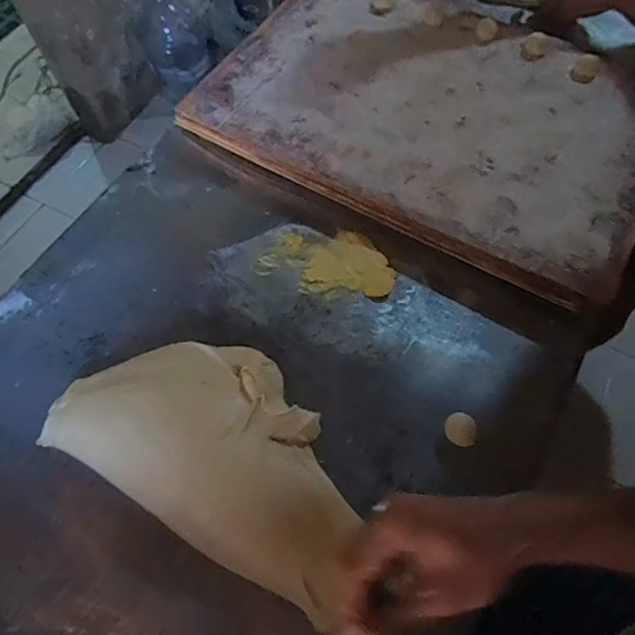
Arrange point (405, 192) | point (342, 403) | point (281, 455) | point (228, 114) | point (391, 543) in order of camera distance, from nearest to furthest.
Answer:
point (391, 543) → point (281, 455) → point (342, 403) → point (405, 192) → point (228, 114)

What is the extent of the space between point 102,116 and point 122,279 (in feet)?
5.200

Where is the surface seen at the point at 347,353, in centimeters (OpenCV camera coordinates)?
(3.4, 4.0, 55.3)

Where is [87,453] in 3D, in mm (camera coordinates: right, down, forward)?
(-223, 131, 474)

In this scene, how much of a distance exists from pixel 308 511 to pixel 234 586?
10.1 centimetres

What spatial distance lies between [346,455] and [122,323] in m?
0.301

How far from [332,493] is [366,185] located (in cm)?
37.0

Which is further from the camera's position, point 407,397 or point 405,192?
point 405,192

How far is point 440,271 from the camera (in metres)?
0.640

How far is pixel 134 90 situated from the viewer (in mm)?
1908

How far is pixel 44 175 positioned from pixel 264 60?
1.490 m

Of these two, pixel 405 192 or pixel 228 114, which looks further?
pixel 228 114

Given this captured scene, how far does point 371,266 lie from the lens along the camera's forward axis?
0.596 m

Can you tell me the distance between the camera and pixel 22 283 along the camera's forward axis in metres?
0.602

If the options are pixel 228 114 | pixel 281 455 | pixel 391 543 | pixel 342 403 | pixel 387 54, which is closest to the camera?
pixel 391 543

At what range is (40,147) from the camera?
188.5cm

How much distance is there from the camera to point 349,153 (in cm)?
64.0

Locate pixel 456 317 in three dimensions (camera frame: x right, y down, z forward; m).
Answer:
(0.164, 0.000, 0.574)

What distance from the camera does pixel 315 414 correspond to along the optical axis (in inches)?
19.86

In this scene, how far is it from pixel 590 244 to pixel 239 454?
1.512ft

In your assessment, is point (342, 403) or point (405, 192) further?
point (405, 192)

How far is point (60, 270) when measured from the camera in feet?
1.988

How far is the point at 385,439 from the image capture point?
1.693 feet
